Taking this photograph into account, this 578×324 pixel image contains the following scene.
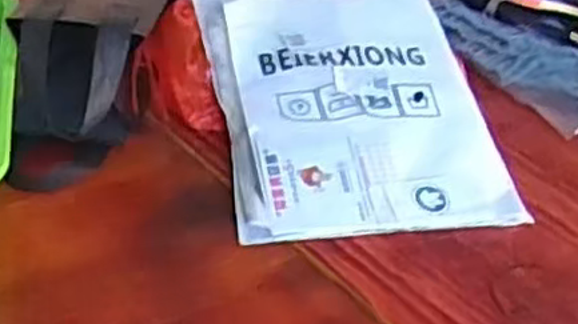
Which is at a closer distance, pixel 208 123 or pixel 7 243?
pixel 7 243

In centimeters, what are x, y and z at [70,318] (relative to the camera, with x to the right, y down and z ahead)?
(-13.9, 9.9, 55.5)

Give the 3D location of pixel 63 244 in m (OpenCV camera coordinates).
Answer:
(-0.159, 0.058, 0.616)

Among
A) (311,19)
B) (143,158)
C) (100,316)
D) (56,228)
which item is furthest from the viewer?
(311,19)

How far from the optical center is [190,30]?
2.516 feet

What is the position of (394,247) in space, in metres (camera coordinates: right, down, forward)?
(0.077, 0.063, 0.645)

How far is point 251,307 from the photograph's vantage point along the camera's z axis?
0.571 meters

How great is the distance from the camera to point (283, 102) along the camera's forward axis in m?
0.717

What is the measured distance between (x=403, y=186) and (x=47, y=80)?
28.0 centimetres

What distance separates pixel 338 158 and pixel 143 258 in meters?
0.173

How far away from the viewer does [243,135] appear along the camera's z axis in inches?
27.52

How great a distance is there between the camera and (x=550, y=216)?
703 millimetres

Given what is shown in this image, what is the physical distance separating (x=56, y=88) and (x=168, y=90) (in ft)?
0.425

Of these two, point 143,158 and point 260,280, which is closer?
point 260,280

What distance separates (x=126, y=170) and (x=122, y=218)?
6.3 centimetres

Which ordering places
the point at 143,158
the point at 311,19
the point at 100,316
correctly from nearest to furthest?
the point at 100,316
the point at 143,158
the point at 311,19

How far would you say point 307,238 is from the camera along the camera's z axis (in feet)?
2.104

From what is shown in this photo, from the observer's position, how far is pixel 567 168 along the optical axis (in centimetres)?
77.0

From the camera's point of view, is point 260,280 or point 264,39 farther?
point 264,39

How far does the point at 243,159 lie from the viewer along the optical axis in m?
0.683

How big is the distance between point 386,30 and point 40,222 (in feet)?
1.149

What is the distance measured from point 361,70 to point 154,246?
0.244m

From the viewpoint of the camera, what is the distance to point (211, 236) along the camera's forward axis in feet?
2.073
